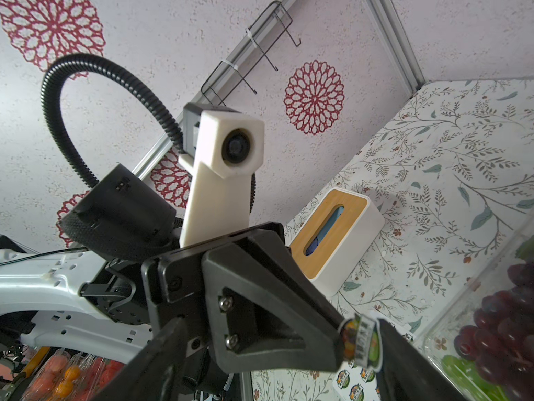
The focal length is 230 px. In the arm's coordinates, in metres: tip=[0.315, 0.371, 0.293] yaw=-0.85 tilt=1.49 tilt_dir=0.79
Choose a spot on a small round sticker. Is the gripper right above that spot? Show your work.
Small round sticker: pixel (362, 339)
Where the gripper would land: (300, 347)
Gap right in the picture ≈ 0.027 m
Gap up in the picture ≈ -0.005 m (as if seen from straight overhead; perspective puts the point's pixel above the landing spot)
Picture right, in the arm's axes = (cos(yaw), sin(yaw)) = (cos(-0.85), sin(-0.85)) = (0.660, -0.751)
Picture up, in the arm's axes = (-sin(yaw), cos(yaw)) = (0.751, 0.660)
Move = gap right × picture right + gap up × picture up = 0.027 × (0.660, -0.751) + (-0.005) × (0.751, 0.660) = (0.014, -0.024) m
Goal = tip + move = (0.315, 0.371) + (0.014, -0.024) = (0.329, 0.347) m
Distance to move = √(0.014² + (-0.024)²) = 0.028 m
Lined up (within 0.02 m)? 0.028 ≥ 0.02, so no
